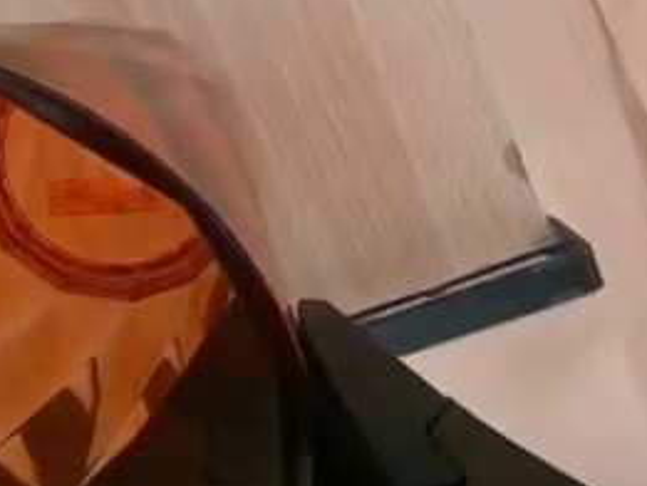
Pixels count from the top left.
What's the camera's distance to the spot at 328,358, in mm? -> 87mm.
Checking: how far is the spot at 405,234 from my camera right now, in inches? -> Its depth is about 9in.
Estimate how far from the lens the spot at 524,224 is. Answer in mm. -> Close to 222mm.
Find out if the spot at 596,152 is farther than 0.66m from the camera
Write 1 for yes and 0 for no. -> 0
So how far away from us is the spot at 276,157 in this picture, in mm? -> About 219mm.
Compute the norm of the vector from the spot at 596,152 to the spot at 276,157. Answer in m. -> Approximately 0.19m.
